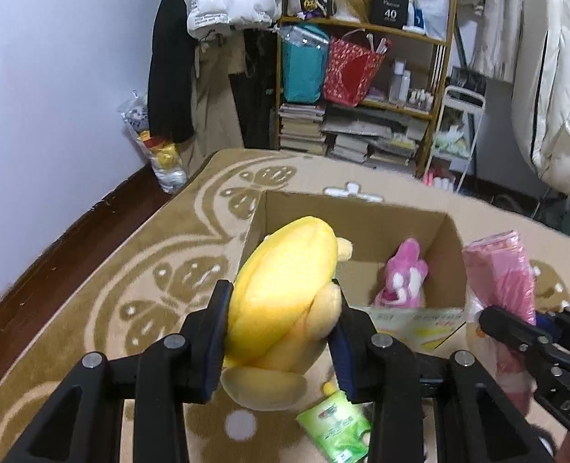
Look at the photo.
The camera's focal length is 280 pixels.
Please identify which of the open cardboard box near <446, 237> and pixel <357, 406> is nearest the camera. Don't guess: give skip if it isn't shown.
Pixel <357, 406>.
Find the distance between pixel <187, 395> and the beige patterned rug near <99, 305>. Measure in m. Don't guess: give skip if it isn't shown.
~0.360 meters.
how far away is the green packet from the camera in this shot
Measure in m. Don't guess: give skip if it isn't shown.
~0.218 meters.
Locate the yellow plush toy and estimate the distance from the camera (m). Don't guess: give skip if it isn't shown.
<286, 282>, 0.095 meters
